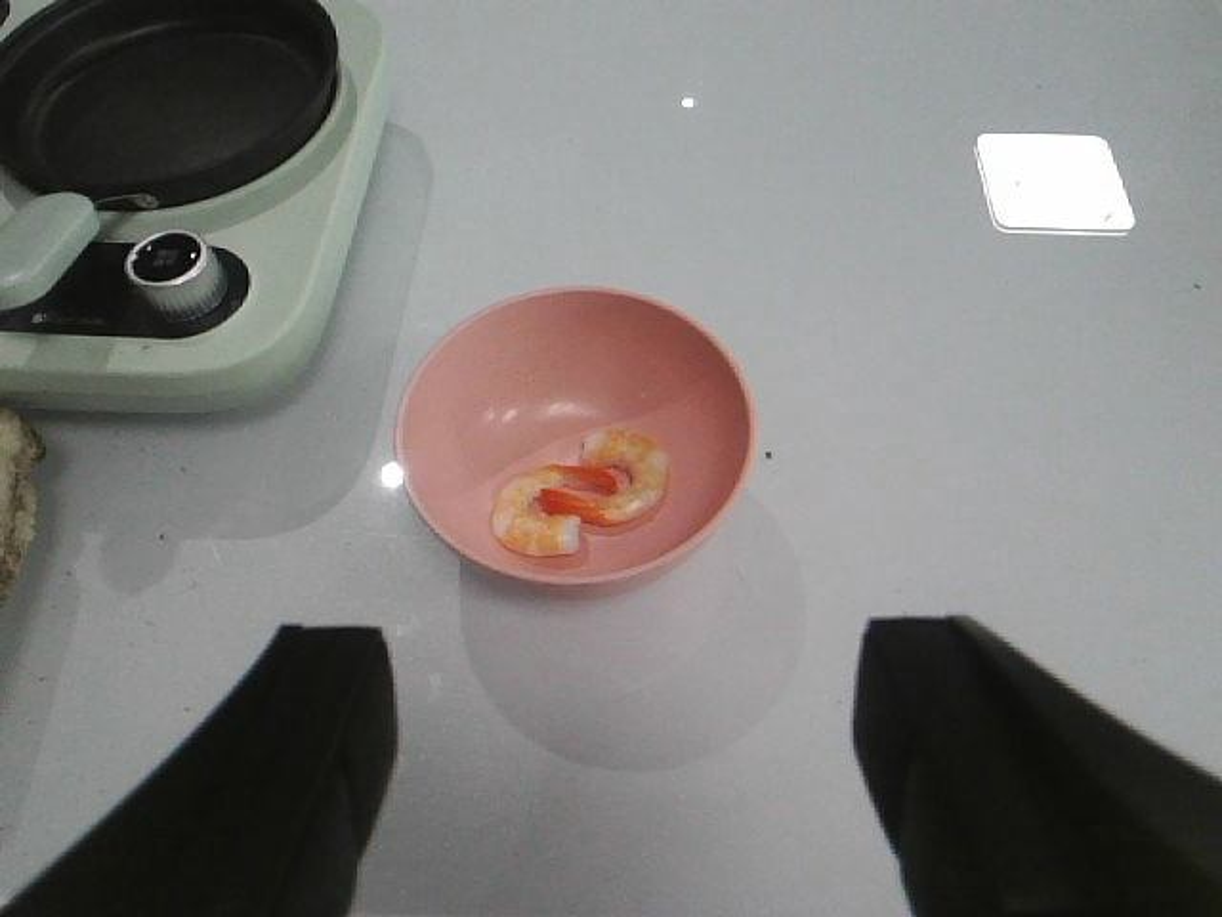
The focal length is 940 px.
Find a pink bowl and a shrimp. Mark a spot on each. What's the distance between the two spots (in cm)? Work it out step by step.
Pink bowl: at (548, 367), depth: about 40.5 cm
Shrimp: at (634, 457), depth: about 39.9 cm
Gap in the image plane: about 5.3 cm
Depth gap = 40.5 - 39.9 = 0.6 cm
Straight-line distance = sqrt(gap in the image plane^2 + depth gap^2) = sqrt(5.3^2 + 0.6^2) = 5.3 cm
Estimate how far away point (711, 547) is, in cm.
39.2
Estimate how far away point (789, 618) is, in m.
0.374
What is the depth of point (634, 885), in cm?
32.2
